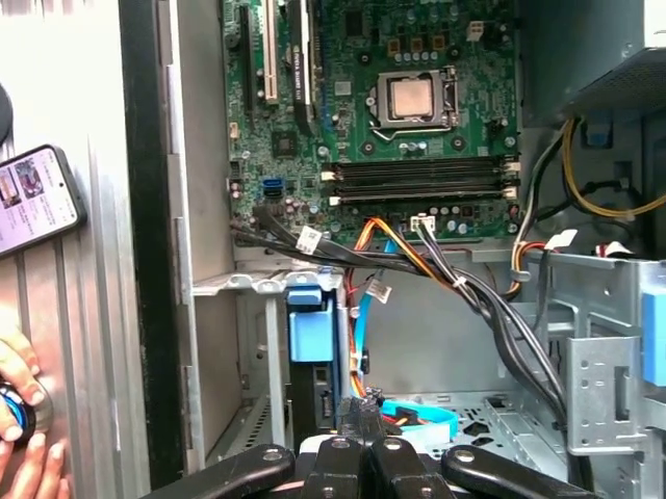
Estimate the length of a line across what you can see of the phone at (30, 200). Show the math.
Actual size ≈ 7.9 cm
Edge pixels: (14, 157), (45, 238)
Apparent size = √((45 − 14)² + (238 − 157)²) = 87 px
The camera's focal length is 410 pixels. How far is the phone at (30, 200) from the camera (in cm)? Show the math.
Depth = focal length × actual size ÷ apparent size = 410 × 7.9 ÷ 87 = 37.2 cm
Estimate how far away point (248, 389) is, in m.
0.38
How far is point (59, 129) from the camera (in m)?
0.38
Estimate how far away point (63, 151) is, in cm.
37.7
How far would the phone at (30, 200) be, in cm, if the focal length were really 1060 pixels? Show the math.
Depth = focal length × actual size ÷ apparent size = 1060 × 7.9 ÷ 87 = 96.3 cm
